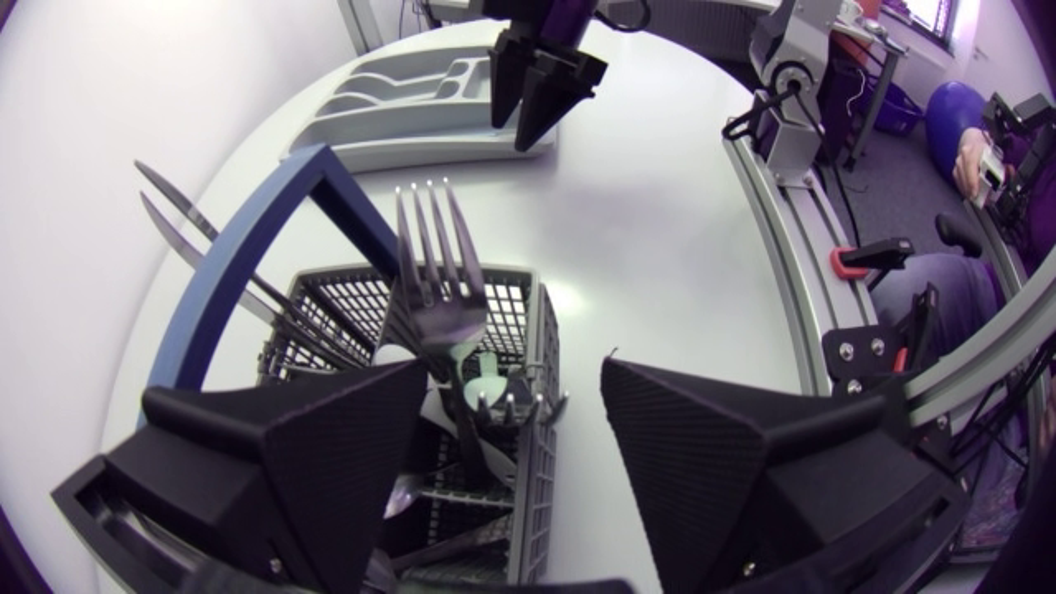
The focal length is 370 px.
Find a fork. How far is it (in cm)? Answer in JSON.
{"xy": [449, 312], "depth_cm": 11.7}
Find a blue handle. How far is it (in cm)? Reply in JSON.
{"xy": [314, 175], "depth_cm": 11.1}
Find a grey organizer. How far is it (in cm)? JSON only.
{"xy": [405, 116], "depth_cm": 44.1}
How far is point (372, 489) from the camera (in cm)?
7.0
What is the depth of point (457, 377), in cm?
14.7
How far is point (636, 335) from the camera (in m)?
0.275
